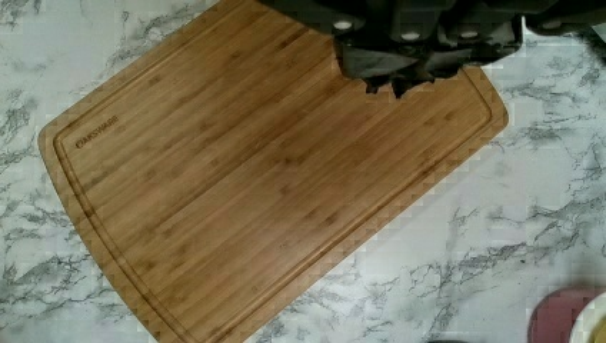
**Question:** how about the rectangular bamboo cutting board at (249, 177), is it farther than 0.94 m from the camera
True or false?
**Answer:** False

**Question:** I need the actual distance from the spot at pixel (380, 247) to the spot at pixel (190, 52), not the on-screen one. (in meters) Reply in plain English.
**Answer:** Straight line: 0.284 m.

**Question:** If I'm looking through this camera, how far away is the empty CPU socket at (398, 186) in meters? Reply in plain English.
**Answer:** No empty CPU socket in view, so I can't say.

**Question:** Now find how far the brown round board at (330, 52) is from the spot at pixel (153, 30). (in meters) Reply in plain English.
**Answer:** I don't see a brown round board.

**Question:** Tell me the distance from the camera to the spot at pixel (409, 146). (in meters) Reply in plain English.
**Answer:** The depth is 0.441 m.

